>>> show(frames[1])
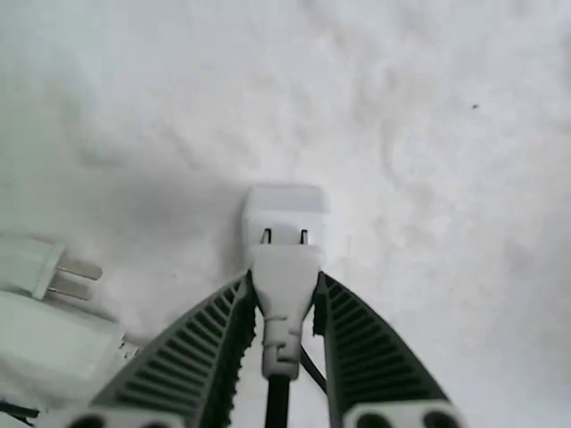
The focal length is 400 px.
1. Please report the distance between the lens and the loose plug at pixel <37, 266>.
0.141 metres
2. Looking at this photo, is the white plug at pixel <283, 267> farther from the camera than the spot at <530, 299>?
no
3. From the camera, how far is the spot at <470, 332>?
0.174 metres
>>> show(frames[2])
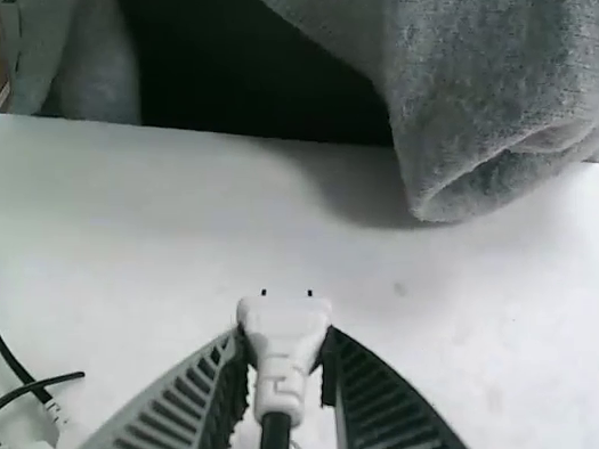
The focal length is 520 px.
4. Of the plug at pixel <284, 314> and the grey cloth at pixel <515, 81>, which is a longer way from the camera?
the grey cloth
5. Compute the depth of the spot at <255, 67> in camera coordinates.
0.392 metres
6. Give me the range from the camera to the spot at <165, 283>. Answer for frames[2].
0.301 metres
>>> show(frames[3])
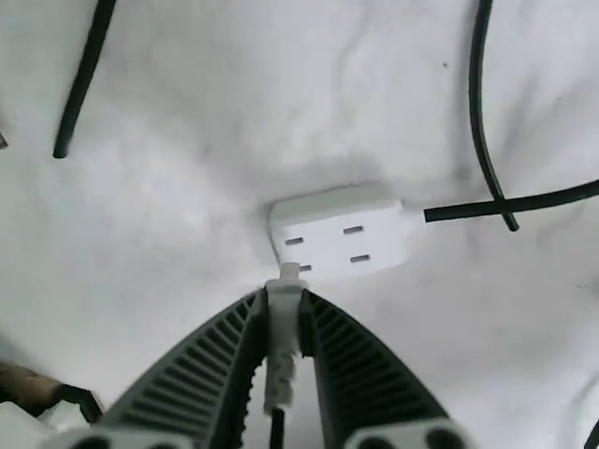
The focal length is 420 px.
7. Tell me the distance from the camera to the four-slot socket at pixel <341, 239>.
0.171 metres
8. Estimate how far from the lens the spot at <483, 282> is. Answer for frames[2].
0.322 metres
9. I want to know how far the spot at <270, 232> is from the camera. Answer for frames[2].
0.329 metres
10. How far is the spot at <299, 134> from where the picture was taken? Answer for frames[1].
0.143 metres
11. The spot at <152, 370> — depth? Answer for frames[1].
0.088 metres
